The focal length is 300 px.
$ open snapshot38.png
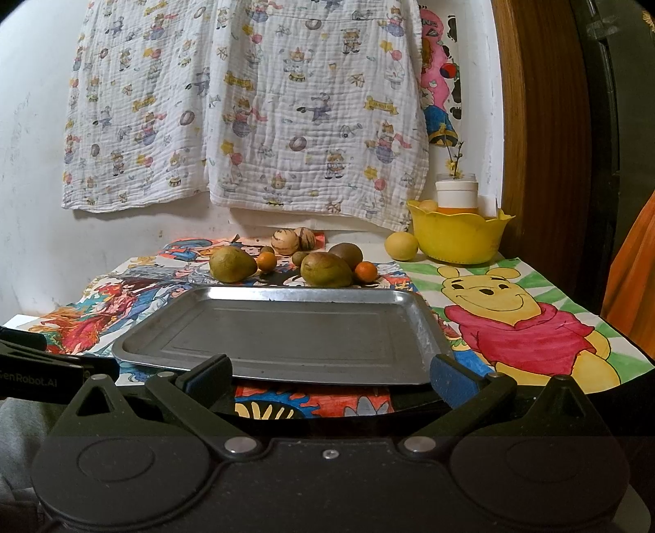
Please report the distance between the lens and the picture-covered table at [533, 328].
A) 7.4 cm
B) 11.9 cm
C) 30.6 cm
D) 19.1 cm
C

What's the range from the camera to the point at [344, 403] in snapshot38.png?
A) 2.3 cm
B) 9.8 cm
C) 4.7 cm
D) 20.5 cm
D

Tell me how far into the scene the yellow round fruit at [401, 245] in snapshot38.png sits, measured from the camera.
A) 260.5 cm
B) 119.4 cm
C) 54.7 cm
C

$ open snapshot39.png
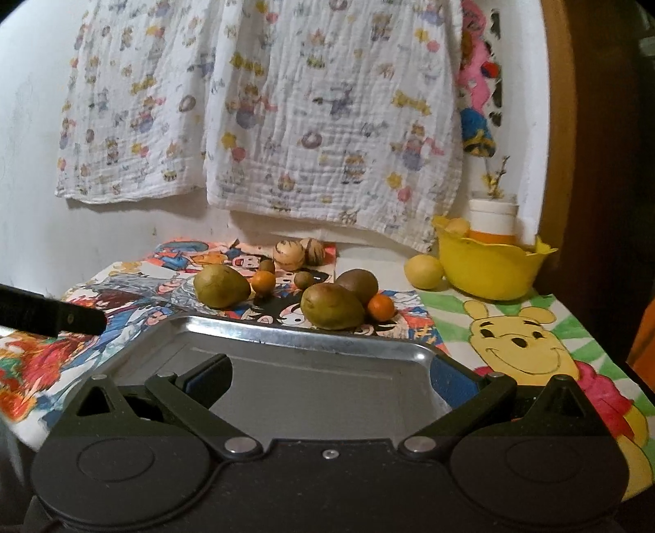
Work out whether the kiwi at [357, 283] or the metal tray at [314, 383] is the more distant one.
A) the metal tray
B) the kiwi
B

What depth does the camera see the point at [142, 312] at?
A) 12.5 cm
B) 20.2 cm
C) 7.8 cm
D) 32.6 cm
D

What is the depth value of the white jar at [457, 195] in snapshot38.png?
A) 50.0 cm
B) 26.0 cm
A

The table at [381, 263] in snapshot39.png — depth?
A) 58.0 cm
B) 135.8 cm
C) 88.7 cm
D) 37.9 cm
A

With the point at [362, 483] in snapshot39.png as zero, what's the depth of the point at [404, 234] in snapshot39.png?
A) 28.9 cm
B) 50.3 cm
B

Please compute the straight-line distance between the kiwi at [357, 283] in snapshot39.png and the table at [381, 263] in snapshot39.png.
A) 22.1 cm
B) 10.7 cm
A

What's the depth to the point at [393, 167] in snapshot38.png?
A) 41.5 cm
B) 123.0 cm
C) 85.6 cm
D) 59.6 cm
D

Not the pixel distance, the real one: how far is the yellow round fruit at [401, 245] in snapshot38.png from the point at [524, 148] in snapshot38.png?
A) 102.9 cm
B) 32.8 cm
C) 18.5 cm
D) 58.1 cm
B

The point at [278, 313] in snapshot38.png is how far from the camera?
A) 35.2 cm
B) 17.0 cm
A

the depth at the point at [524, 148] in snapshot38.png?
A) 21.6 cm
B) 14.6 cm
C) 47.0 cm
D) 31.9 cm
C

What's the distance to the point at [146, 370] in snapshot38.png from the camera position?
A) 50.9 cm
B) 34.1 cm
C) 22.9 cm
C

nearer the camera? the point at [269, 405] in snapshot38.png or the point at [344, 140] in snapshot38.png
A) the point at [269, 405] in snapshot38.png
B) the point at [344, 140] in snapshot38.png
A

